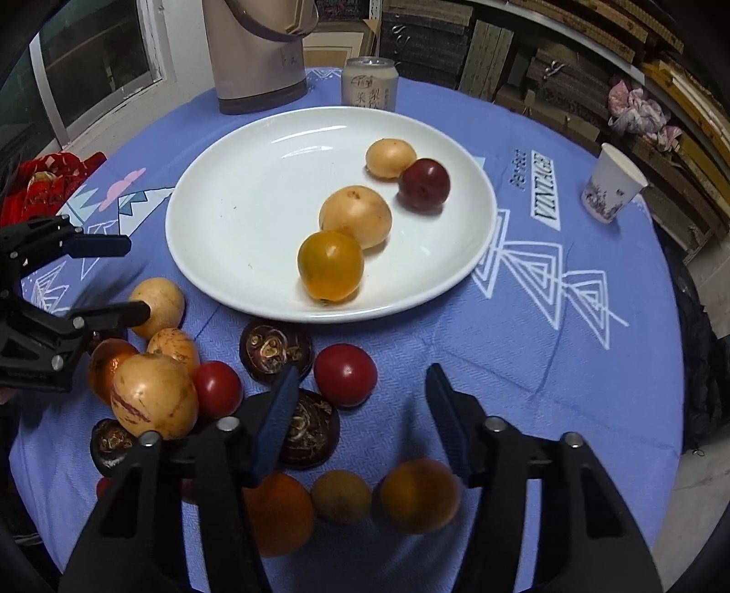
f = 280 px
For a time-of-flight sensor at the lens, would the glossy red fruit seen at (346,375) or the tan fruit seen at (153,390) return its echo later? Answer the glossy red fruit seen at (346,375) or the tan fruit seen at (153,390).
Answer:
The glossy red fruit
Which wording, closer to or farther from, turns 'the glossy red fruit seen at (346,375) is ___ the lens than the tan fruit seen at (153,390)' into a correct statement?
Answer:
Farther from
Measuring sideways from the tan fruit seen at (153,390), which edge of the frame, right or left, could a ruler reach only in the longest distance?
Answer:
Right
